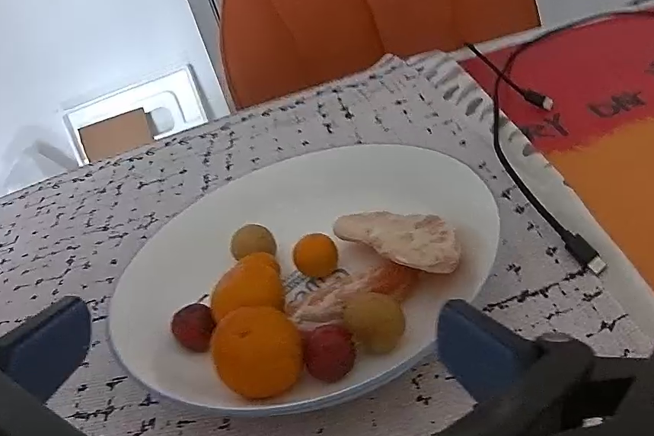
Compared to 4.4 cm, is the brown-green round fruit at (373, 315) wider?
No.
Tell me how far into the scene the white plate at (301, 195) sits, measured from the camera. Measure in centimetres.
35.8 cm.
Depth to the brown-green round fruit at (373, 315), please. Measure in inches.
9.2 in.
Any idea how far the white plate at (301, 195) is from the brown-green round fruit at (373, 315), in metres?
0.134 m.
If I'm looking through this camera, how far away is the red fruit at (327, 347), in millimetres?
231 mm.
